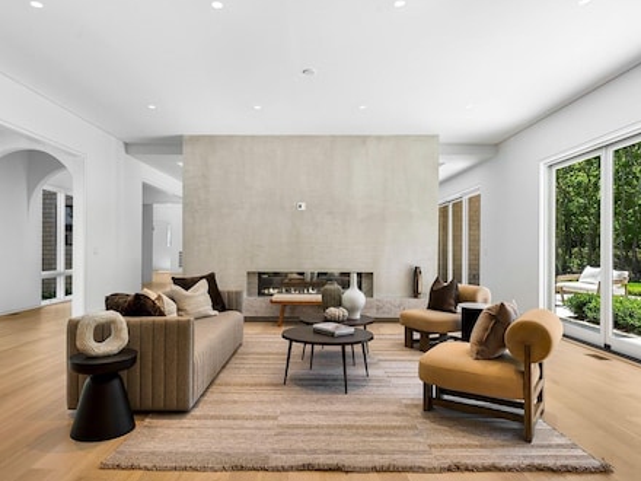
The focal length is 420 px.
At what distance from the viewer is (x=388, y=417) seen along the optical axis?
287 cm

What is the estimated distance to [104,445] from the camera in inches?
95.2

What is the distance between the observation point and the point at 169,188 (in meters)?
10.1

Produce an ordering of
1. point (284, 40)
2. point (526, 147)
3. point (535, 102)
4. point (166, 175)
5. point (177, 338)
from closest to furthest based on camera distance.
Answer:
point (177, 338), point (284, 40), point (535, 102), point (526, 147), point (166, 175)

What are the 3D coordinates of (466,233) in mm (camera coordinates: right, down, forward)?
(3150, -138, 9225)

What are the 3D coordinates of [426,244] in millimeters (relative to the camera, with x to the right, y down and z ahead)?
(1687, 62, 6833)

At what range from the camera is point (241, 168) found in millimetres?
6744

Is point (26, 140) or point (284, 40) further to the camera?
point (26, 140)

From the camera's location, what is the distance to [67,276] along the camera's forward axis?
8439 millimetres

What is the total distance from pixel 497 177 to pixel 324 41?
494 centimetres

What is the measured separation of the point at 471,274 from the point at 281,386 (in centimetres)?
653

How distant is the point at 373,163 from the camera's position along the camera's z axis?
6838 millimetres

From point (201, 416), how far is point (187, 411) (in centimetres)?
13

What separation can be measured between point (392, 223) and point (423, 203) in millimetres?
591

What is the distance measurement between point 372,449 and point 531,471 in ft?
2.71

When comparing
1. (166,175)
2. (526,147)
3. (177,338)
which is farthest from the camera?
(166,175)

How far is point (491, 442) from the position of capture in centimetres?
254

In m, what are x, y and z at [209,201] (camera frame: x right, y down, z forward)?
(-1.81, -0.62, 6.71)

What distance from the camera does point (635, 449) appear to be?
8.24 feet

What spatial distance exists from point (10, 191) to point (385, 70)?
20.8ft

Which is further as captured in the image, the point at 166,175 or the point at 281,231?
the point at 166,175

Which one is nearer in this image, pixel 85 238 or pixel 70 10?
pixel 70 10

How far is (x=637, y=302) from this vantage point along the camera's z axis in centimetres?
463
